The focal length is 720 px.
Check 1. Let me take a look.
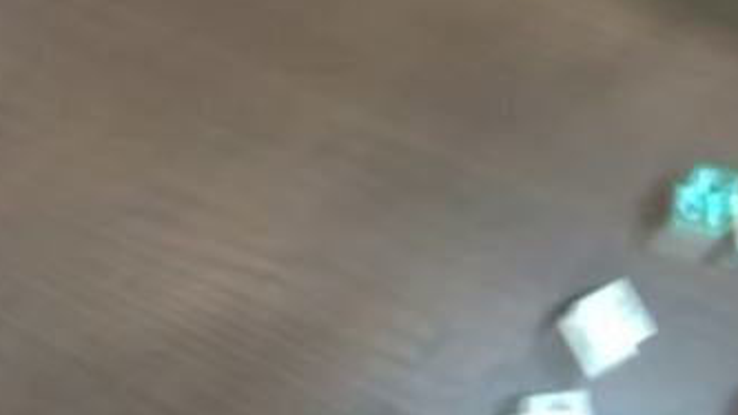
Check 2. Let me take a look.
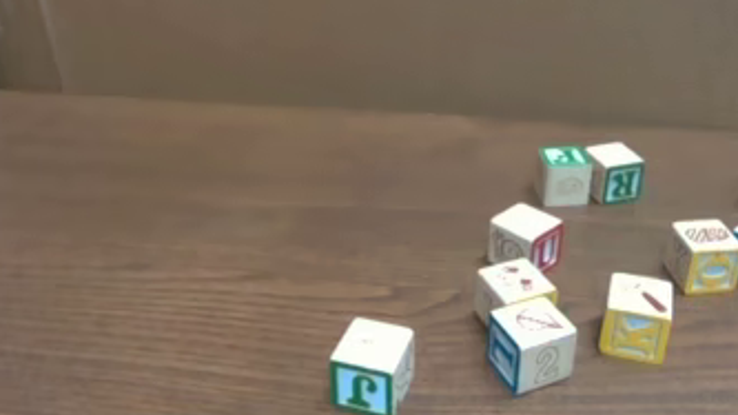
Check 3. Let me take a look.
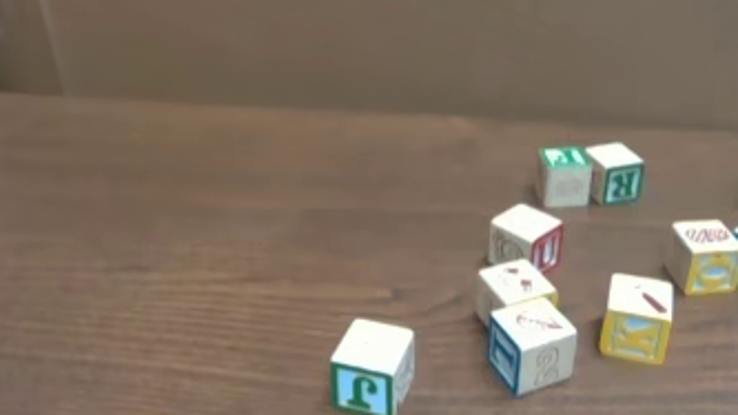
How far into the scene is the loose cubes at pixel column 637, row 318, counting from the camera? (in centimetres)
33.5 centimetres.
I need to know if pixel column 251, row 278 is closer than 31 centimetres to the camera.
No.
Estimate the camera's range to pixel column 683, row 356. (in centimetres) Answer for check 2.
34.9 centimetres.
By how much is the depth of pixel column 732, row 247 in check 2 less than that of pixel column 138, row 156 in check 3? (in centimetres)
19.9 centimetres.
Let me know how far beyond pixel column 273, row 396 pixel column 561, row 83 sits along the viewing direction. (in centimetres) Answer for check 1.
7.0 centimetres.
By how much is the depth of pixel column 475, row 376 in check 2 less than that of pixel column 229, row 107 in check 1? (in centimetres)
7.0 centimetres.
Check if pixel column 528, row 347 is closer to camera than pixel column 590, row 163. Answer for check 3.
Yes.
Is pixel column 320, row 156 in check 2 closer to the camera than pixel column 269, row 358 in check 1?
No.
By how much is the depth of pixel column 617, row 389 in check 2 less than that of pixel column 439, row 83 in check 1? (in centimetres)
9.1 centimetres.
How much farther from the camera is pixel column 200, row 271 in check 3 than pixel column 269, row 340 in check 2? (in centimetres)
5.9 centimetres.
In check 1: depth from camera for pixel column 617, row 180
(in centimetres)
40.1 centimetres.
